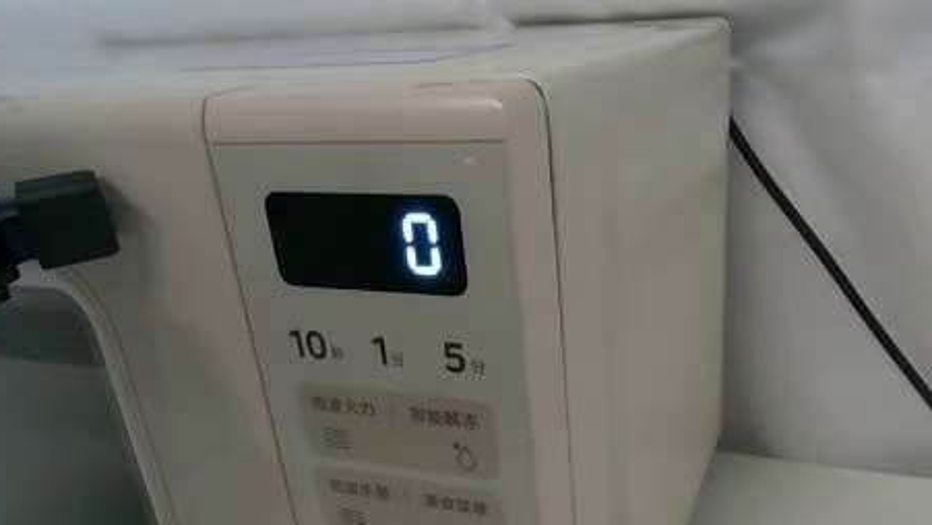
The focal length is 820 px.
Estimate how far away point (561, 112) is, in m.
0.187
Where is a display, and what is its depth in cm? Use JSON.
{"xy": [335, 240], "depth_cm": 19.5}
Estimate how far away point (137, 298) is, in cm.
22.6
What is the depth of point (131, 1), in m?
0.529
